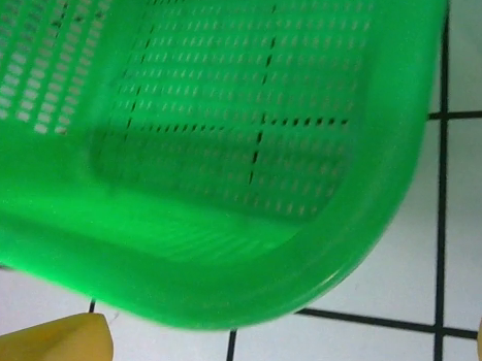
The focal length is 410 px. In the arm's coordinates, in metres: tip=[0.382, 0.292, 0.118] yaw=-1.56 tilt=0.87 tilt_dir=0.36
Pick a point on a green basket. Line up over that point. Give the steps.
Green basket: at (191, 108)
Where the gripper would land: (379, 326)
Gap right in the picture ~ -0.103 m
Gap up in the picture ~ 0.129 m
Picture right, in the arm's axes = (cos(yaw), sin(yaw)) = (cos(-1.56), sin(-1.56)) = (0.011, -1.000)
Picture up, in the arm's axes = (-sin(yaw), cos(yaw)) = (1.000, 0.011)
Move = gap right * picture right + gap up * picture up = -0.103 * (0.011, -1.000) + 0.129 * (1.000, 0.011) = (0.128, 0.104) m
Goal = tip + move = (0.382, 0.292) + (0.128, 0.104) = (0.510, 0.396) m
Length of the move = sqrt(0.128**2 + 0.104**2) = 0.165 m
Lined up already (within 0.02 m)? 0.165 >= 0.02, so no
